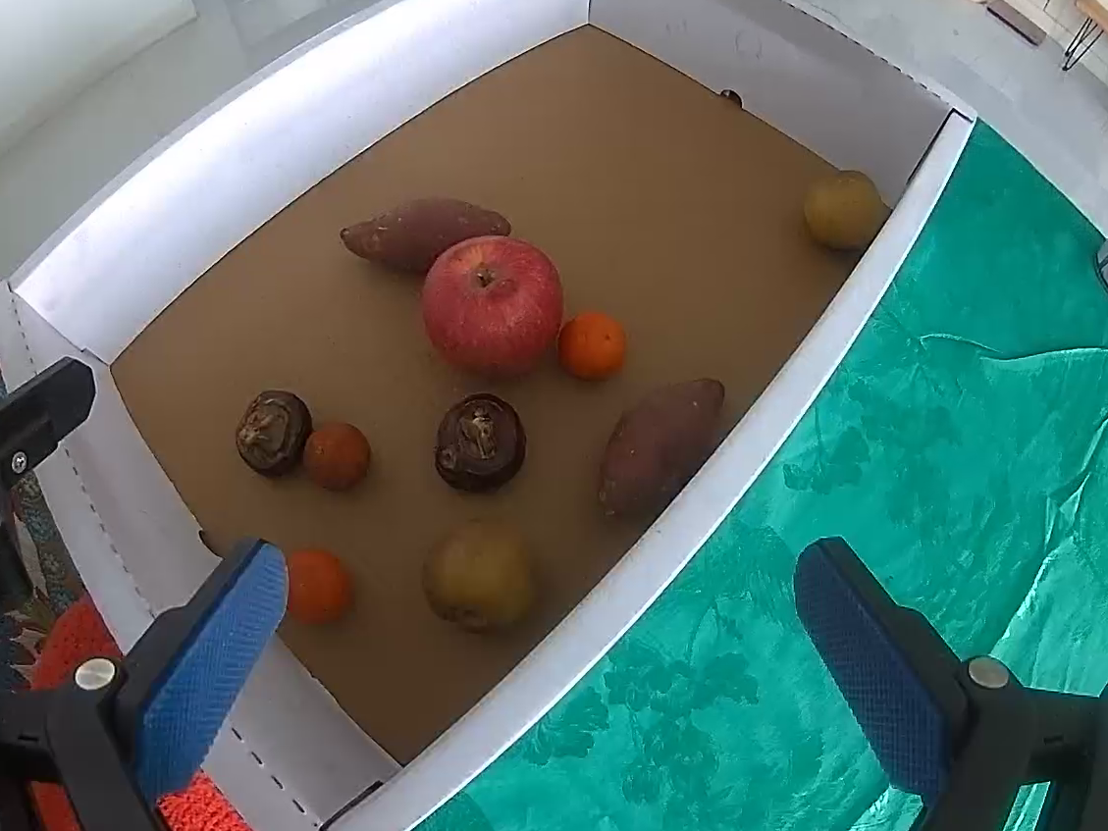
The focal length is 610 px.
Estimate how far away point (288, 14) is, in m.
1.370
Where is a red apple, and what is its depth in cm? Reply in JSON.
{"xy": [492, 293], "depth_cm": 25.3}
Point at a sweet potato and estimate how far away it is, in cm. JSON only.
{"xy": [666, 436], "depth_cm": 25.1}
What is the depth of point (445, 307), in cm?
25.7
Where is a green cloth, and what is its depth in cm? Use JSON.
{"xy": [999, 444], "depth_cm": 27.9}
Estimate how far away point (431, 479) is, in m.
0.271
